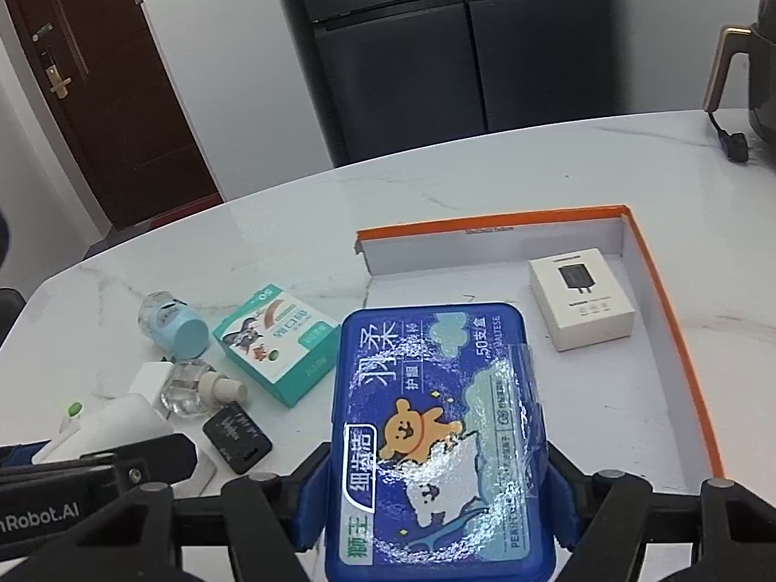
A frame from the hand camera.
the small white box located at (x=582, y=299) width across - 2.4 inches
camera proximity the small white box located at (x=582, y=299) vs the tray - the tray
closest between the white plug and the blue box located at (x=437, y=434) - the blue box
